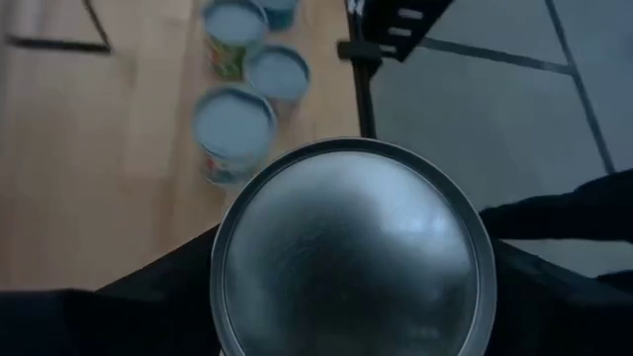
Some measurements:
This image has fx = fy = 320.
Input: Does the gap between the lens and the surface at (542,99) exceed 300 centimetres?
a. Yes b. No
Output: b
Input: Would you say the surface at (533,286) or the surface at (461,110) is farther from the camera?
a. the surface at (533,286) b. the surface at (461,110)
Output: b
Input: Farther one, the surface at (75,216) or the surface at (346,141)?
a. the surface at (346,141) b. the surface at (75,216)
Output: b
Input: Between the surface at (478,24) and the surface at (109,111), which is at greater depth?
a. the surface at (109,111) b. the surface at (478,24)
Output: b
